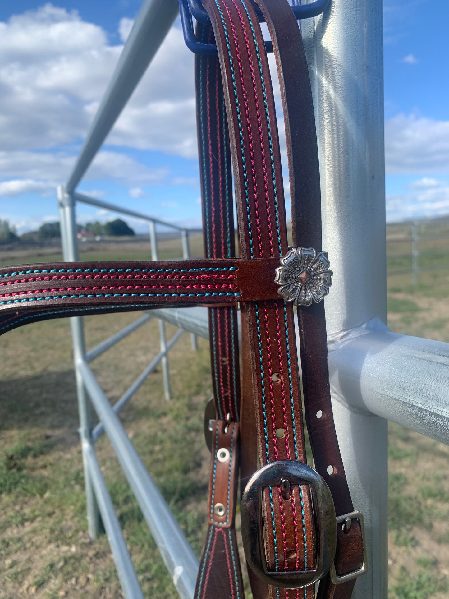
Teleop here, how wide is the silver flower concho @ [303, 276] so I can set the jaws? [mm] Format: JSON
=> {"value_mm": 27}
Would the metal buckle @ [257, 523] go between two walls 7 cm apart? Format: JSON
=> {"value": true}
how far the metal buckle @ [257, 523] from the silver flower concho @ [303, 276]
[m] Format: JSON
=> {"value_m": 0.116}
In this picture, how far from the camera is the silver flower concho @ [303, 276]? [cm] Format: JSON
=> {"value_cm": 24.3}
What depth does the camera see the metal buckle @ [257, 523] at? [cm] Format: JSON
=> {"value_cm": 24.7}
